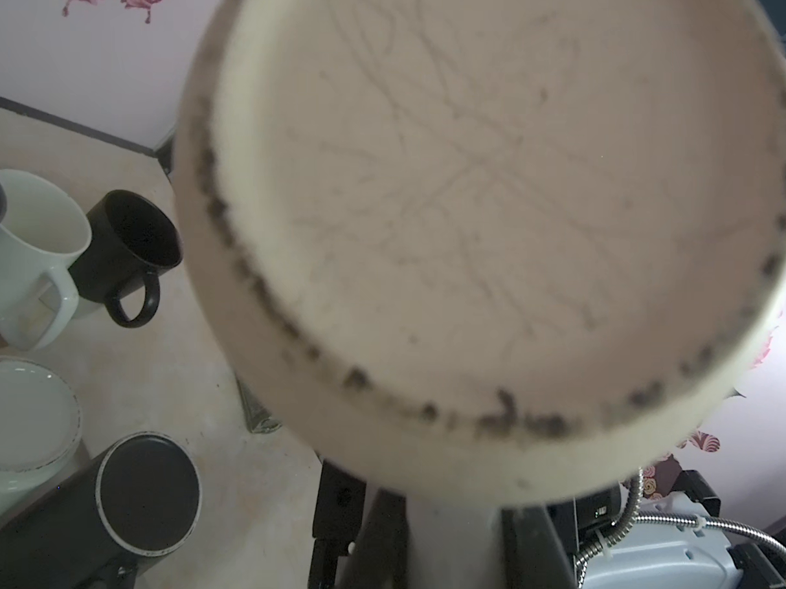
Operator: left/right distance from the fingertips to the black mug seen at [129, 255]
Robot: left 11.5 inches
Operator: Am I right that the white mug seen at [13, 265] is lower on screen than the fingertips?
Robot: no
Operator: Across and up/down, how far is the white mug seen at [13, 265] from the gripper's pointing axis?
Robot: left 13.1 inches, down 3.2 inches
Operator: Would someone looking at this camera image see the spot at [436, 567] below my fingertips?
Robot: yes
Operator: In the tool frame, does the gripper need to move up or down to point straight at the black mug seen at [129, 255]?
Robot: down
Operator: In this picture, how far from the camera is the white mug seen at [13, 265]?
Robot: about 13.1 inches
